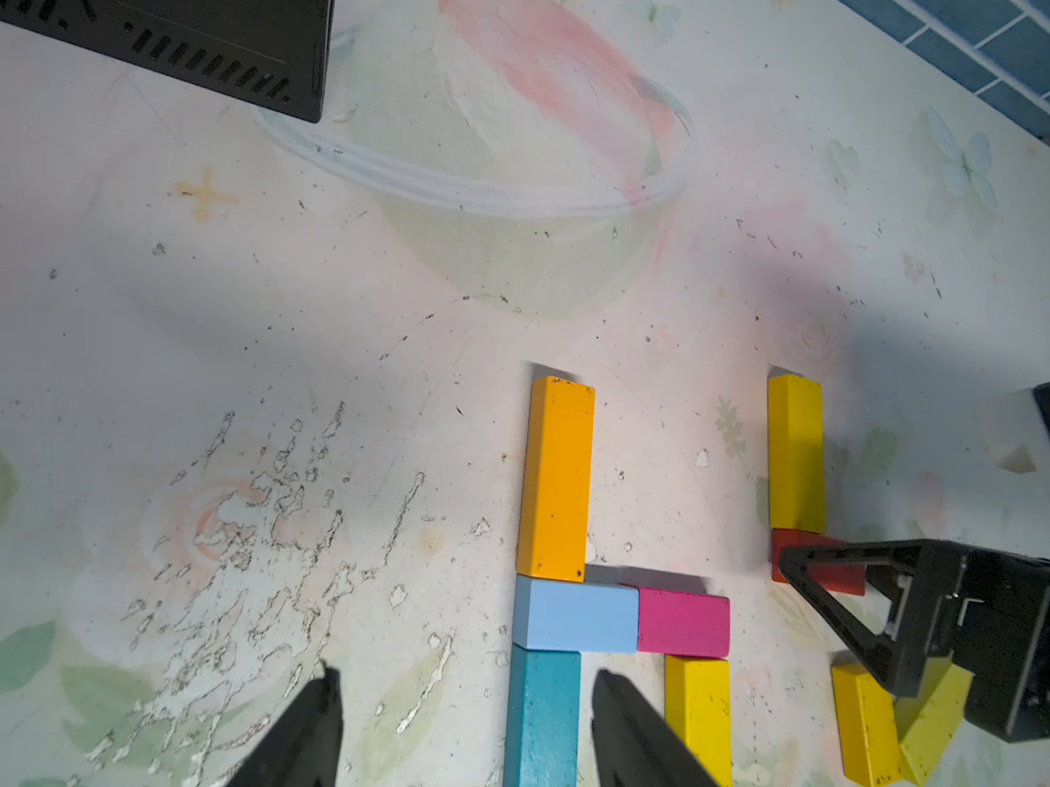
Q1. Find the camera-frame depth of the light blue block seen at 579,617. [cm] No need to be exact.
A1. 21 cm

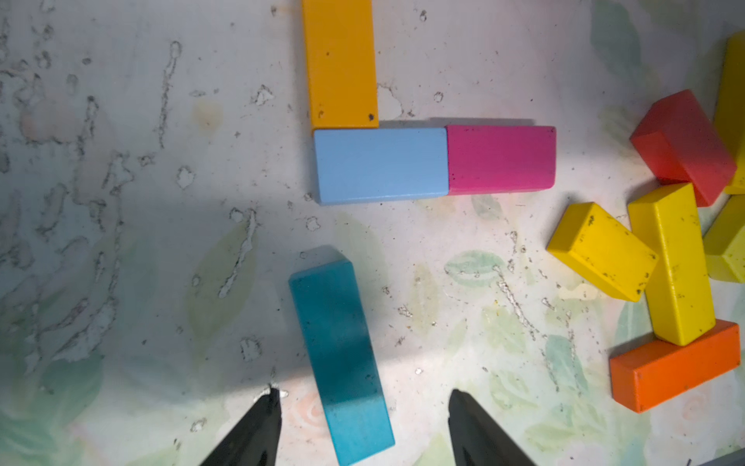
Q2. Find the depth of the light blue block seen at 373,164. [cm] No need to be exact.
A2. 11 cm

